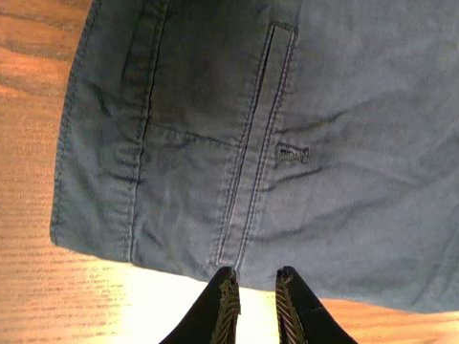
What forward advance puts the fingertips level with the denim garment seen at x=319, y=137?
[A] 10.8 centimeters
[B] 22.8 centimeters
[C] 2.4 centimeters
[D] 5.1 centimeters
A

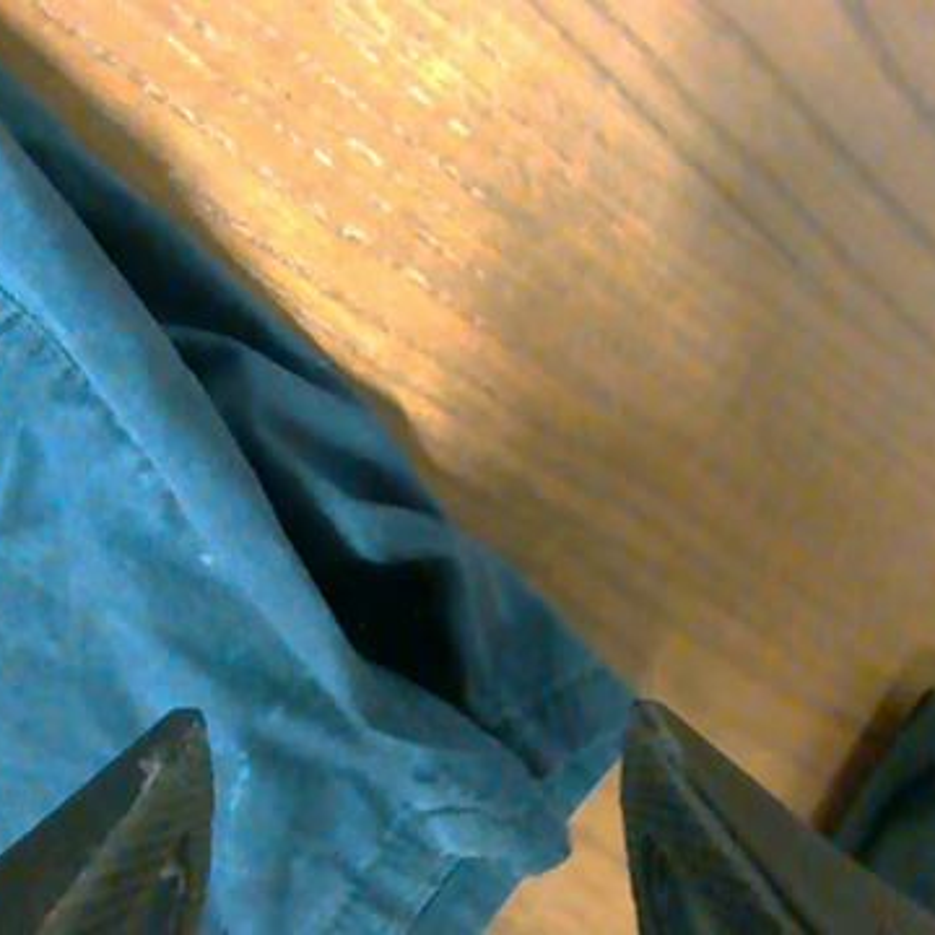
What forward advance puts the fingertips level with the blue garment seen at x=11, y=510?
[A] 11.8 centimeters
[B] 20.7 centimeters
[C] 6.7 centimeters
C

